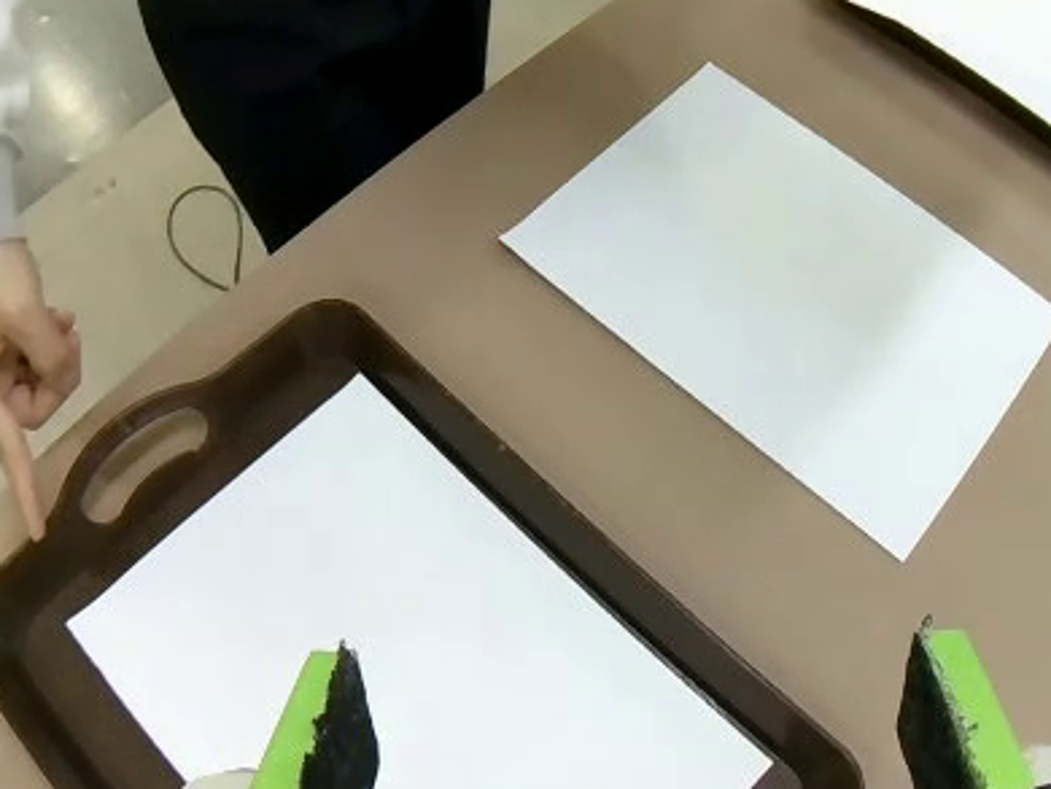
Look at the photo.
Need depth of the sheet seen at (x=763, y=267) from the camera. 57.9 cm
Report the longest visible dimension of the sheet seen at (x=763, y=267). 29.0 cm
